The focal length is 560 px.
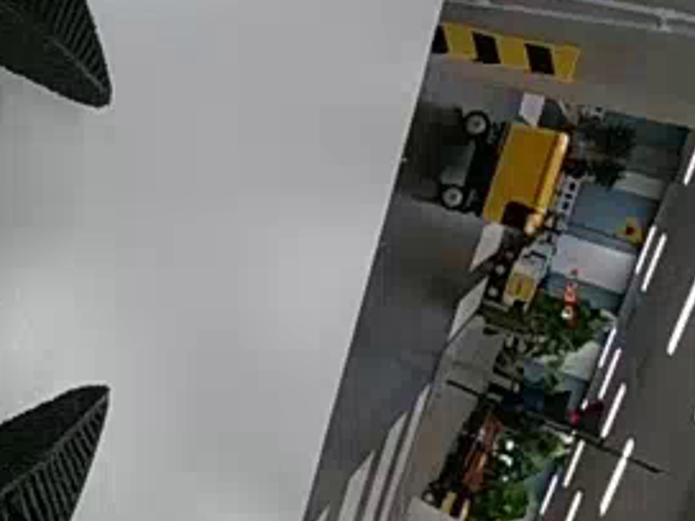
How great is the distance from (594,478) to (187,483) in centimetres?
912.9

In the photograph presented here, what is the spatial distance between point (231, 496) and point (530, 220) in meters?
3.71

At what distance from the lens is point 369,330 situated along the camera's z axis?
360.5cm

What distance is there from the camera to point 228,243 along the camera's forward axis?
1.019 ft

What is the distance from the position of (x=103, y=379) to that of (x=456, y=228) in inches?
193.72

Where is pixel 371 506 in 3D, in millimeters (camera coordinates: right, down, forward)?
(231, 2390, 5423)

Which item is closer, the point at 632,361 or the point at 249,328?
the point at 249,328

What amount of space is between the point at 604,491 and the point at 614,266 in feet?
14.16

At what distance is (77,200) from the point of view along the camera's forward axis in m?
0.21

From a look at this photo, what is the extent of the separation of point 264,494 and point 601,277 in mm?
11071

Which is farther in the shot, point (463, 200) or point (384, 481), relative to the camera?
point (384, 481)

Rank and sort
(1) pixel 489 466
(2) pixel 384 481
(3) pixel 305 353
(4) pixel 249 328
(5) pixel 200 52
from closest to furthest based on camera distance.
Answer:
(5) pixel 200 52, (4) pixel 249 328, (3) pixel 305 353, (2) pixel 384 481, (1) pixel 489 466

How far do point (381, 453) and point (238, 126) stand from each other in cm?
522.7

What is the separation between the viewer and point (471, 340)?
7.93 metres

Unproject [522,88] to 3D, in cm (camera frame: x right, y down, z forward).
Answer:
(76.5, -75.6, 242.3)

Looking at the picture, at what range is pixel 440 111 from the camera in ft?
11.32

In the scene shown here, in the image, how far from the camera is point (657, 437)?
6.77m

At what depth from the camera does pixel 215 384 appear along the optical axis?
1.149ft

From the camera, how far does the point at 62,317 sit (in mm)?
219

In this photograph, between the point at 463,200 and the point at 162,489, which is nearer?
the point at 162,489

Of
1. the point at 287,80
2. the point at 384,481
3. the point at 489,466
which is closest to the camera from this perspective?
the point at 287,80

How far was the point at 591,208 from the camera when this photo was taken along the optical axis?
10.76 metres

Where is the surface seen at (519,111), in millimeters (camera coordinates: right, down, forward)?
(1759, -1530, 5664)
